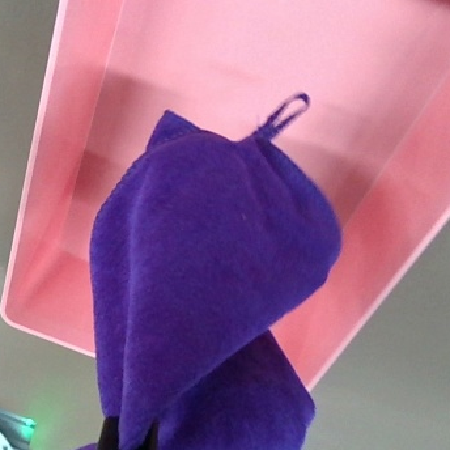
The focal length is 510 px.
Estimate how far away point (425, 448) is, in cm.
54.6
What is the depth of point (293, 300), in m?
0.188
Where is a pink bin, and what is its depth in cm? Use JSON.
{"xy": [427, 55], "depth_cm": 33.1}
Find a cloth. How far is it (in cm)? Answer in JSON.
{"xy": [213, 236], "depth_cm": 18.6}
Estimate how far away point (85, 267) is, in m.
0.466
